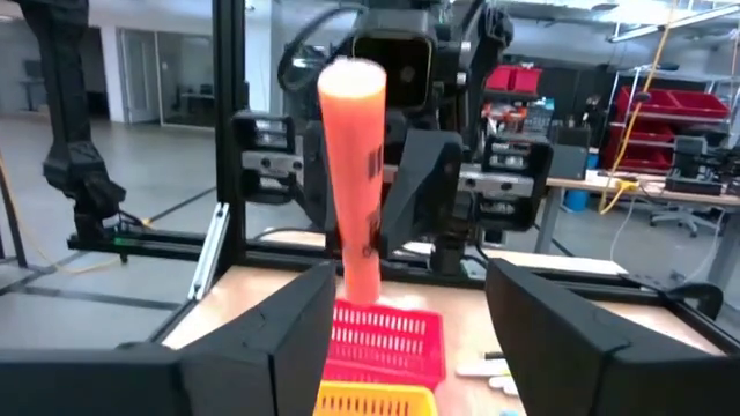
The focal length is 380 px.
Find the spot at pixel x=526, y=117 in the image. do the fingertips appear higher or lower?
lower
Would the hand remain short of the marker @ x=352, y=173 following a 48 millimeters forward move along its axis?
no
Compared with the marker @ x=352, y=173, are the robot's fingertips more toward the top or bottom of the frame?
bottom
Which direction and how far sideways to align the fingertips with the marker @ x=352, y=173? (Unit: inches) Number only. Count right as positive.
-0.7
